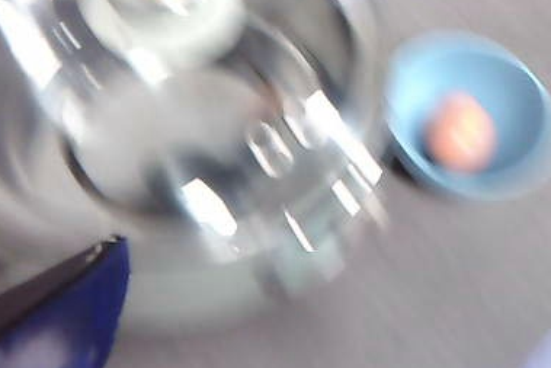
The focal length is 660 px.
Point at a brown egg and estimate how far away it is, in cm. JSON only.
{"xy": [460, 133], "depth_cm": 46.4}
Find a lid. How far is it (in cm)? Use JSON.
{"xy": [223, 122], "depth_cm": 43.4}
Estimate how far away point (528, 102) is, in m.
0.464
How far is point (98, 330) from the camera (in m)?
0.101
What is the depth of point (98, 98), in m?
0.416
